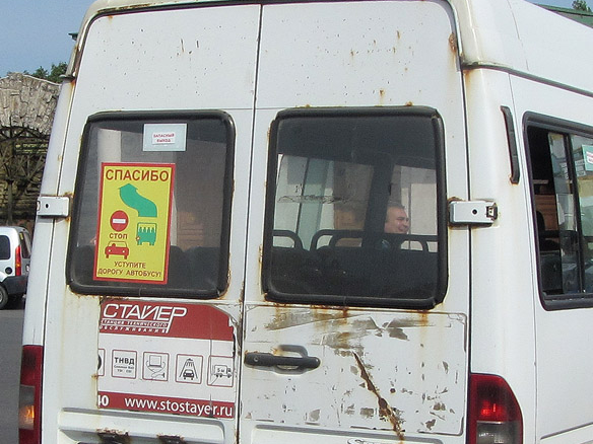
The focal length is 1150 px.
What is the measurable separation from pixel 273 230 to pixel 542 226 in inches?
35.8

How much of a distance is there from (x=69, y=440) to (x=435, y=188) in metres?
1.63

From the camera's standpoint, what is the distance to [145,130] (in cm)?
422

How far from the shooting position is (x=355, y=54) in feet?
12.7

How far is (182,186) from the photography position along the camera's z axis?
4128mm

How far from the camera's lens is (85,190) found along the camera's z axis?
14.1 feet

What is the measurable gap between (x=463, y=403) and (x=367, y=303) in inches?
18.2

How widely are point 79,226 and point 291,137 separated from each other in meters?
0.90

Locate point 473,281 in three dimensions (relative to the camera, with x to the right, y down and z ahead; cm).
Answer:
(55, 18, 357)

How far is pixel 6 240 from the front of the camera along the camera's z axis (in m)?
24.9

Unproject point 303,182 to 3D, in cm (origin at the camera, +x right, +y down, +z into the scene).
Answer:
(2, -13, 392)

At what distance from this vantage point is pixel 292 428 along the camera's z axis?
382 centimetres

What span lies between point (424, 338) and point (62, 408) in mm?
1407

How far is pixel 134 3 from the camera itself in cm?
431

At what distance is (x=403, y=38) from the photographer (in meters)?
3.80

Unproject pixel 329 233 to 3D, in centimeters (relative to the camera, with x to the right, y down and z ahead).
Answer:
(11, 4, 386)

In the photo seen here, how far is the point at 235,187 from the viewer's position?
4.00m

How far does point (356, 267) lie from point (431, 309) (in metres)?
0.31
